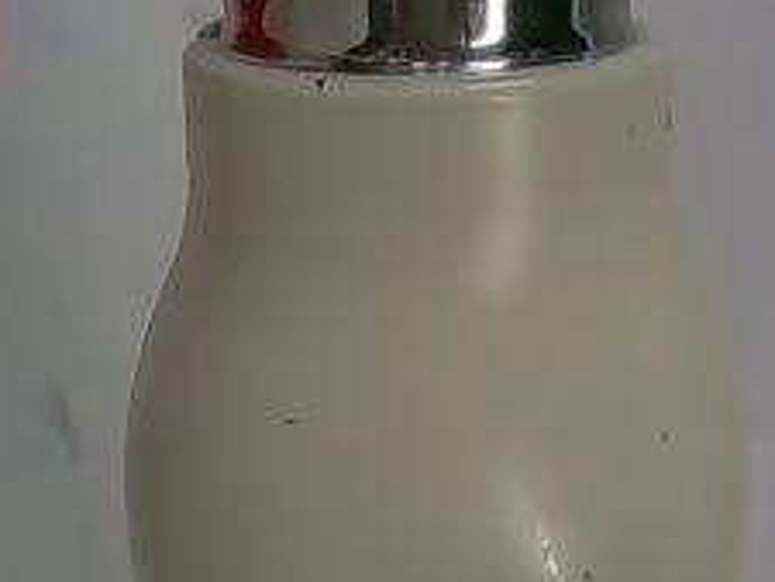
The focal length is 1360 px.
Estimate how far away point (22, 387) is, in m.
0.314
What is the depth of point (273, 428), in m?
0.125
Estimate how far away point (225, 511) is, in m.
0.128
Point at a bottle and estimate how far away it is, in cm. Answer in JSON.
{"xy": [439, 421], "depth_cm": 12.1}
